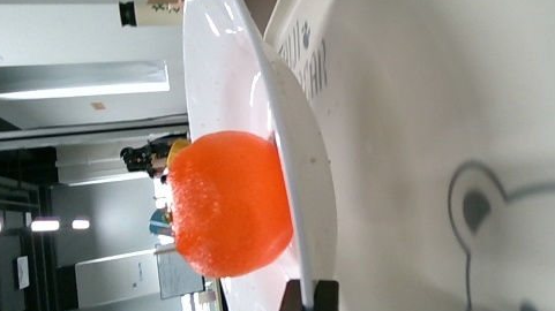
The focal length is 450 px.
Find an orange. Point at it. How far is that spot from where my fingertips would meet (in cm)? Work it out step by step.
Where the fingertips would meet: pixel (315, 308), depth: about 16.4 cm
Orange: pixel (229, 202), depth: about 18.4 cm
Forward = object depth - fingertip depth = 18.4 - 16.4 = 2.0 cm
Right of the fingertips: about -3.7 cm
Down from the fingertips: about -3.7 cm
Distance = sqrt(forward^2 + right^2 + down^2) = sqrt(2.0^2 + (-3.7)^2 + (-3.7)^2) = 5.6 cm
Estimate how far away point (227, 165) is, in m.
0.19
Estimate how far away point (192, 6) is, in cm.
24.6
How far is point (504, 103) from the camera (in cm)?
13.3
